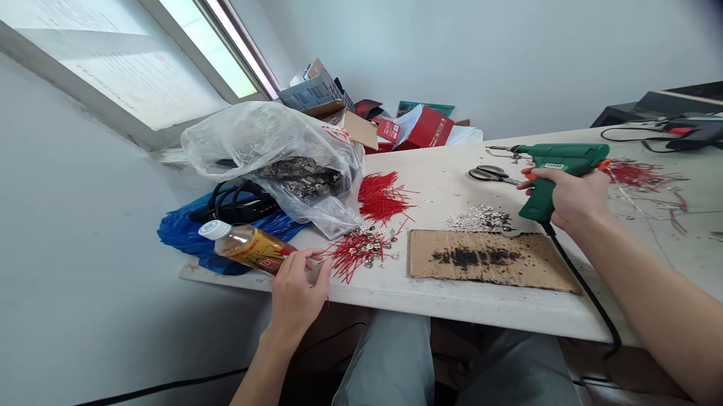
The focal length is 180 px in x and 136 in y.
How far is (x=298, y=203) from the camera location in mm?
361

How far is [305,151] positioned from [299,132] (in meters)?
0.05

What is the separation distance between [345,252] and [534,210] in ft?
1.09

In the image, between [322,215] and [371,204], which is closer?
[322,215]

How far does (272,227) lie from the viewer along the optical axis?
37.4 cm

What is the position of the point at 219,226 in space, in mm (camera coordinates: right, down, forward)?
(-185, 39, 235)

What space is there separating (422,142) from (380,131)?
0.24 m

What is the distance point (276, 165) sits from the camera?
0.40 meters

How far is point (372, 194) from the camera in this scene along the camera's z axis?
464 mm

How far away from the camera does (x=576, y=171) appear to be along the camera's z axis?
0.827 feet

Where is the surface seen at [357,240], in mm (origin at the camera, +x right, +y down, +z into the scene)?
(-7, 99, 363)

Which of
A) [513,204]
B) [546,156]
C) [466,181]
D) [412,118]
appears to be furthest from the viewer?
[412,118]

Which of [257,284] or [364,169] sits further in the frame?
[364,169]

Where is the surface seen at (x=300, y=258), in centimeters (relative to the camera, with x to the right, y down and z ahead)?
(-9.0, 10.7, 26.6)

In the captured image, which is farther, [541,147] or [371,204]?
[371,204]

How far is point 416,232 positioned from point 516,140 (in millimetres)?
567

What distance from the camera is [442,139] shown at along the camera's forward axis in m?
1.03

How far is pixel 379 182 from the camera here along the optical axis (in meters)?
0.50

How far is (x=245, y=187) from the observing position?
14.69 inches

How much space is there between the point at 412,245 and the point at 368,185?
0.814 feet

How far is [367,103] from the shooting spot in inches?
41.27

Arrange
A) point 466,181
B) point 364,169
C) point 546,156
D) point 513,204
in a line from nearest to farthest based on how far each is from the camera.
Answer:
point 546,156, point 513,204, point 466,181, point 364,169

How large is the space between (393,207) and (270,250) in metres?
0.27
